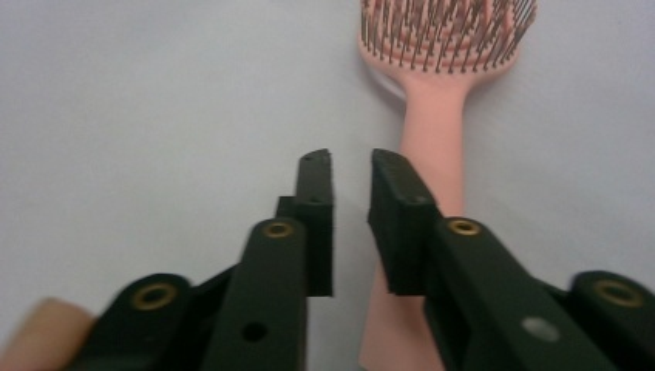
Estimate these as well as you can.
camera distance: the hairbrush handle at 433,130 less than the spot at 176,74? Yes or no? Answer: Yes
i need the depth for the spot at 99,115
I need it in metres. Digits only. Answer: 0.17
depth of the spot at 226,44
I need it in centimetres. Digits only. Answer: 18
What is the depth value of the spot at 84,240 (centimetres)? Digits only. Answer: 15
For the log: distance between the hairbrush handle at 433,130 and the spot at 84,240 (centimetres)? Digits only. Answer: 15
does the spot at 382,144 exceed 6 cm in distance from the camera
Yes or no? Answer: Yes
